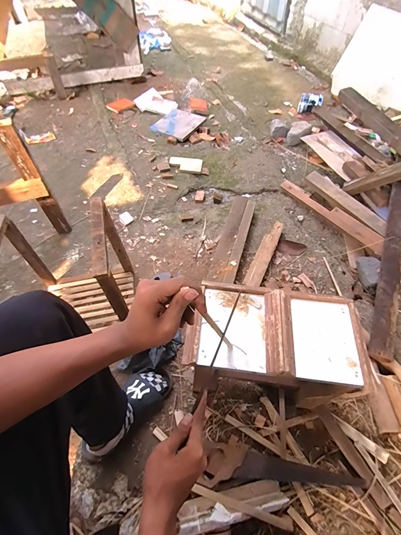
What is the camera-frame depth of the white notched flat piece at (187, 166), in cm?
144.4
